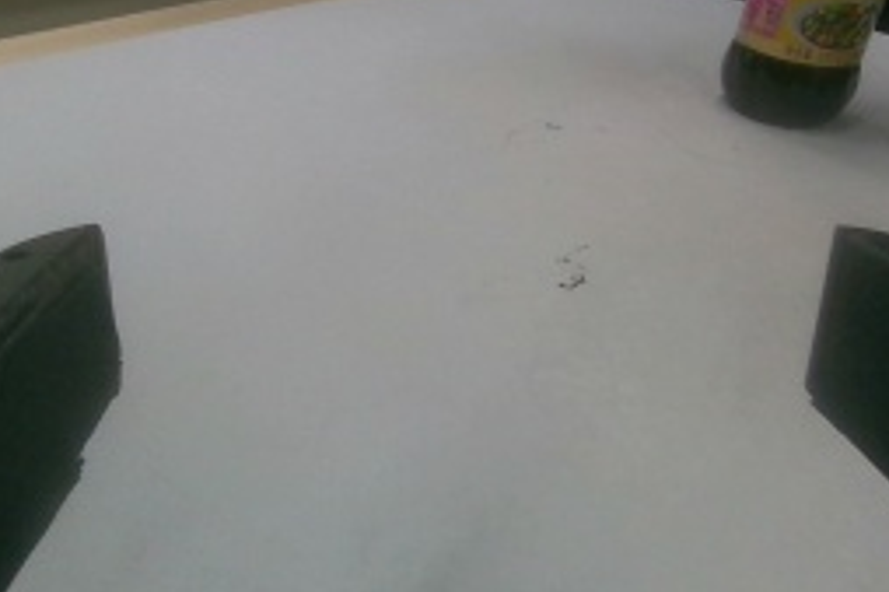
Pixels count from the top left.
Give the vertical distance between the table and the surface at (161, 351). Its height is 0.0 inches.
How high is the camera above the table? It's 6.0 inches up.
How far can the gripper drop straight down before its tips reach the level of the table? I'd estimate 3.6 inches.
